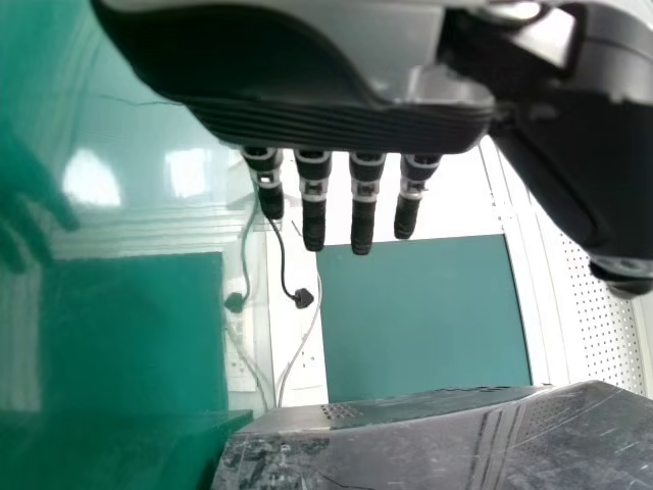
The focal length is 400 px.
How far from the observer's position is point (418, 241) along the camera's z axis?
2.444ft

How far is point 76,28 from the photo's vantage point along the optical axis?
4.84 inches

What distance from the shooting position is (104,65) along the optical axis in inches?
5.93
